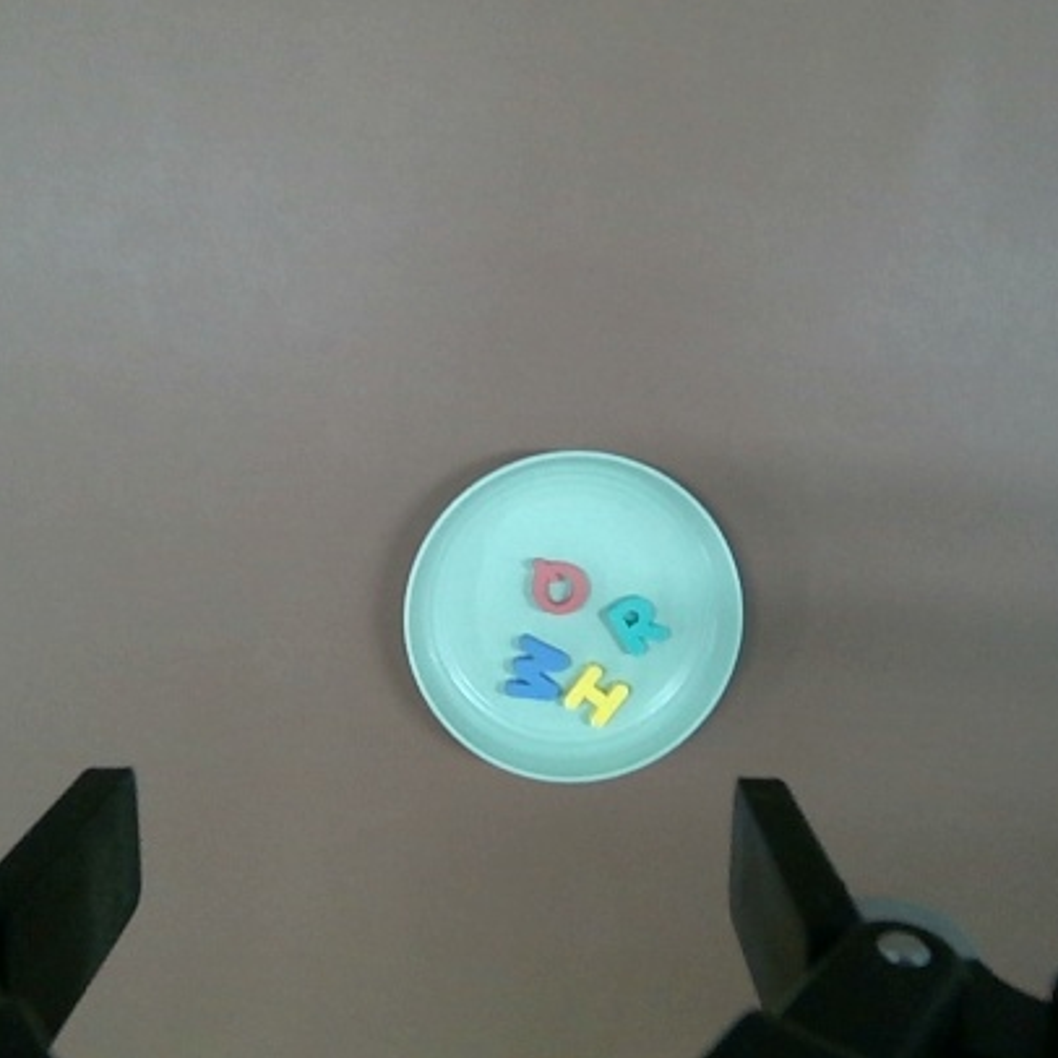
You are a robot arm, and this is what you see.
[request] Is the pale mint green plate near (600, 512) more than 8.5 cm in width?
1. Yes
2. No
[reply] 1
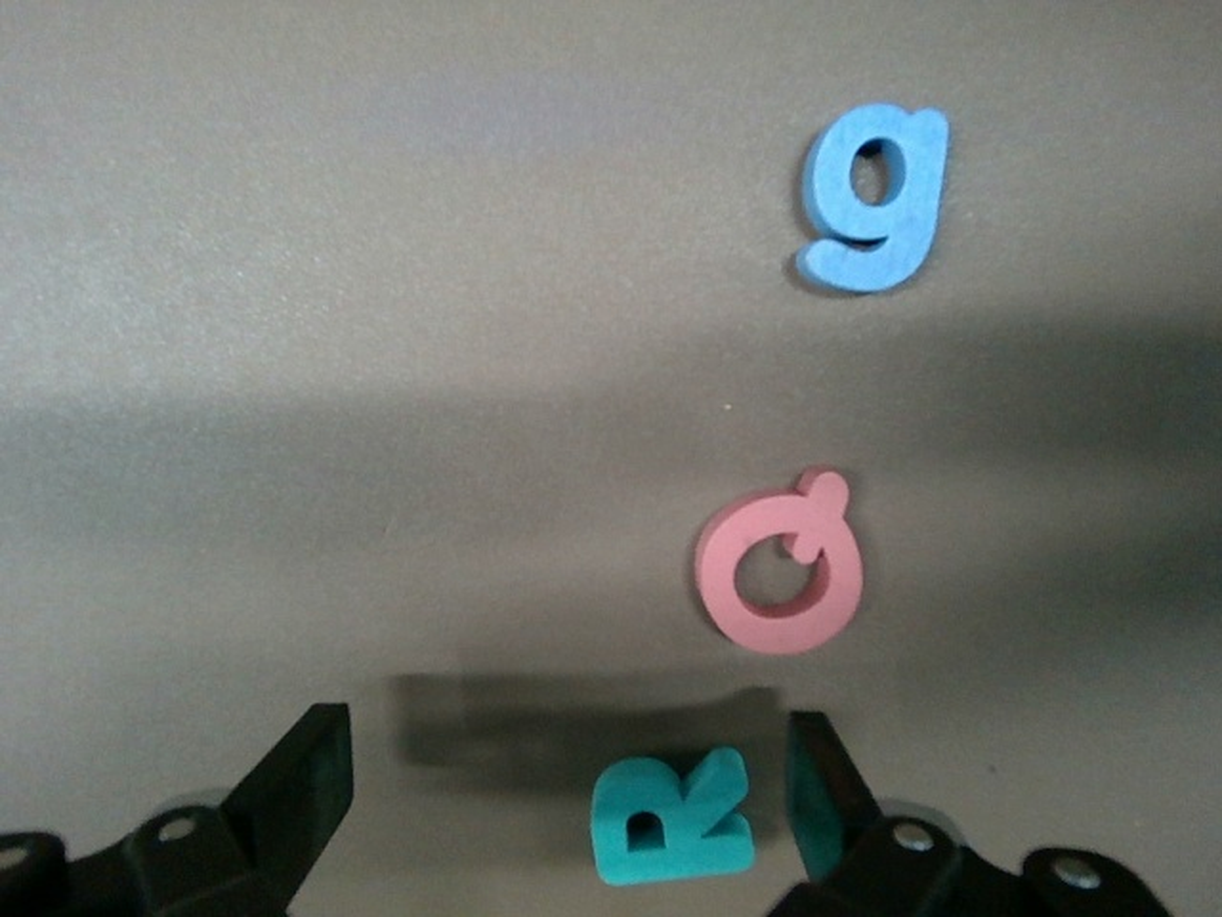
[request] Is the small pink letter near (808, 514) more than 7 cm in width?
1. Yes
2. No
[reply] 2
